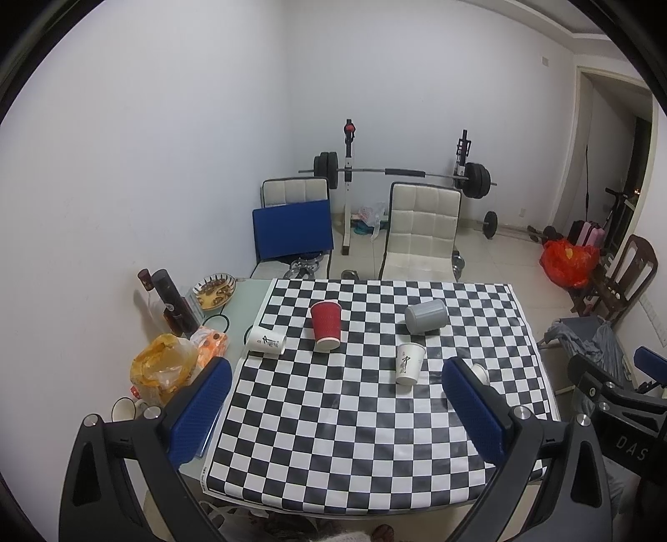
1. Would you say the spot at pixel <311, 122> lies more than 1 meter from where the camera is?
yes
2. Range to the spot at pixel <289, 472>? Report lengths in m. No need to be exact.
0.5 meters
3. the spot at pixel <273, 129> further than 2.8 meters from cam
no
